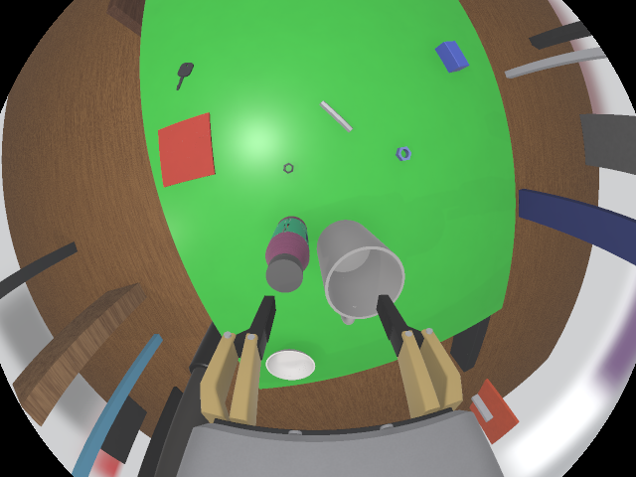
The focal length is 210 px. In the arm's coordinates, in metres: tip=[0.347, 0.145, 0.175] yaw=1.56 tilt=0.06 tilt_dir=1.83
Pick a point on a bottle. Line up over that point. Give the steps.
Bottle: pixel (287, 245)
Where the gripper would land: (315, 243)
Offset right in the image ≈ -0.031 m
Offset up in the image ≈ 0.035 m
Image right, in the arm's axes = (cos(yaw), sin(yaw)) = (cos(1.56), sin(1.56)) = (0.011, 1.000)
Image up, in the arm's axes = (-sin(yaw), cos(yaw)) = (-1.000, 0.011)
Move = offset right · image right + offset up · image up = -0.031 · (0.011, 1.000) + 0.035 · (-1.000, 0.011) = (-0.035, -0.031) m
Goal = tip + move = (0.347, 0.145) + (-0.035, -0.031) = (0.312, 0.114) m
Distance to move = √((-0.035)² + (-0.031)²) = 0.047 m
Lined up before the move (within 0.02 m)? 0.047 ≥ 0.02, so no
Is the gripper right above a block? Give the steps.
Block: pixel (451, 56)
Where the gripper would land: (315, 243)
Offset right in the image ≈ 0.214 m
Offset up in the image ≈ 0.317 m
Image right, in the arm's axes = (cos(yaw), sin(yaw)) = (cos(1.56), sin(1.56)) = (0.011, 1.000)
Image up, in the arm's axes = (-sin(yaw), cos(yaw)) = (-1.000, 0.011)
Move = offset right · image right + offset up · image up = 0.214 · (0.011, 1.000) + 0.317 · (-1.000, 0.011) = (-0.315, 0.217) m
Goal = tip + move = (0.347, 0.145) + (-0.315, 0.217) = (0.032, 0.362) m
Distance to move = √((-0.315)² + 0.217²) = 0.383 m
Lined up (within 0.02 m)? 0.383 ≥ 0.02, so no
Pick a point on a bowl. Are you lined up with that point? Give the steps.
Bowl: pixel (290, 364)
Where the gripper would land: (315, 243)
Offset right in the image ≈ -0.049 m
Offset up in the image ≈ -0.255 m
Image right, in the arm's axes = (cos(yaw), sin(yaw)) = (cos(1.56), sin(1.56)) = (0.011, 1.000)
Image up, in the arm's axes = (-sin(yaw), cos(yaw)) = (-1.000, 0.011)
Move = offset right · image right + offset up · image up = -0.049 · (0.011, 1.000) + (-0.255) · (-1.000, 0.011) = (0.254, -0.052) m
Goal = tip + move = (0.347, 0.145) + (0.254, -0.052) = (0.601, 0.093) m
Distance to move = √(0.254² + (-0.052)²) = 0.259 m
Lined up (within 0.02 m)? 0.259 ≥ 0.02, so no
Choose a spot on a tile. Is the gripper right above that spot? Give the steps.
Tile: pixel (186, 150)
Where the gripper would land: (315, 243)
Offset right in the image ≈ -0.188 m
Offset up in the image ≈ 0.143 m
Image right, in the arm's axes = (cos(yaw), sin(yaw)) = (cos(1.56), sin(1.56)) = (0.011, 1.000)
Image up, in the arm's axes = (-sin(yaw), cos(yaw)) = (-1.000, 0.011)
Move = offset right · image right + offset up · image up = -0.188 · (0.011, 1.000) + 0.143 · (-1.000, 0.011) = (-0.145, -0.186) m
Goal = tip + move = (0.347, 0.145) + (-0.145, -0.186) = (0.202, -0.041) m
Distance to move = √((-0.145)² + (-0.186)²) = 0.236 m
Lined up (within 0.02 m)? 0.236 ≥ 0.02, so no
